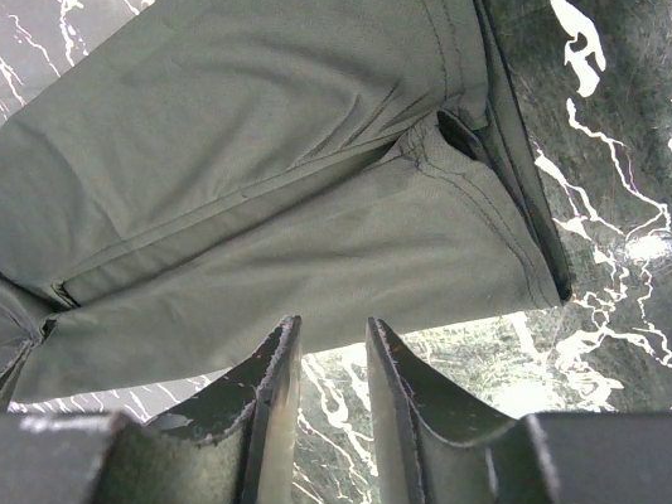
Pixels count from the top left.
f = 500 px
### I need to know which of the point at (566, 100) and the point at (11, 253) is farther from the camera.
the point at (11, 253)

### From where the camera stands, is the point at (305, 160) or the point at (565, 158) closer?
the point at (565, 158)

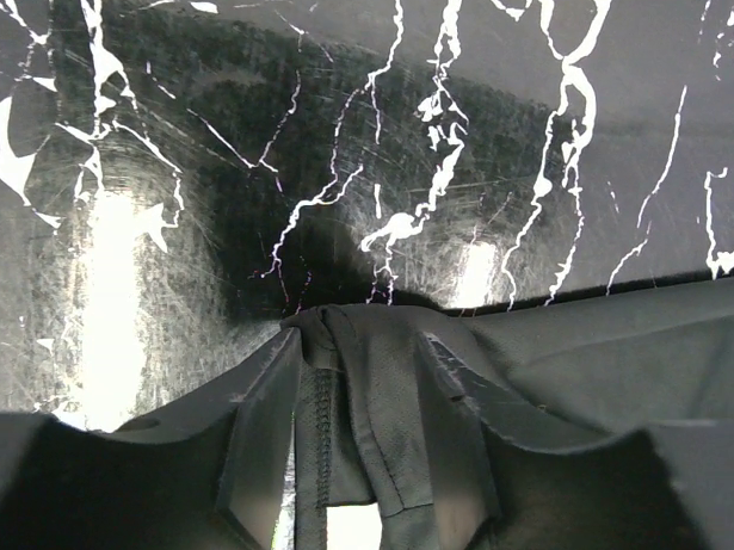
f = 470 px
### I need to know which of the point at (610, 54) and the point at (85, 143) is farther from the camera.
the point at (610, 54)

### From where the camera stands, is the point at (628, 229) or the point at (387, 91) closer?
the point at (387, 91)

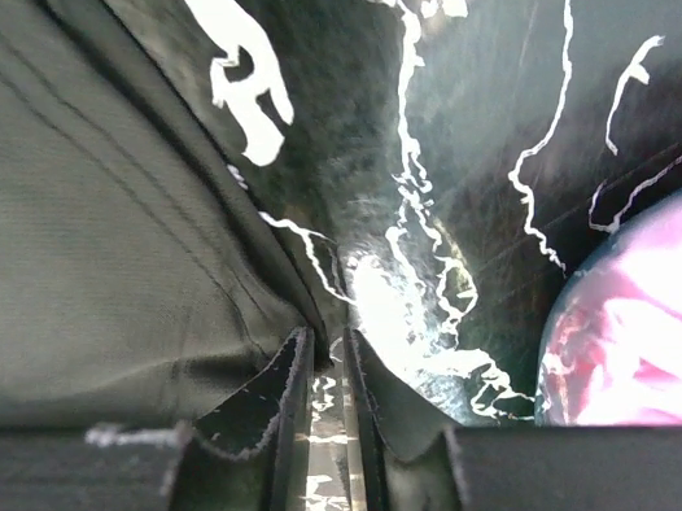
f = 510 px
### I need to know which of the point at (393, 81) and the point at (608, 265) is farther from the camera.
the point at (608, 265)

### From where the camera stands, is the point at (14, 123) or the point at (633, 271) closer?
the point at (14, 123)

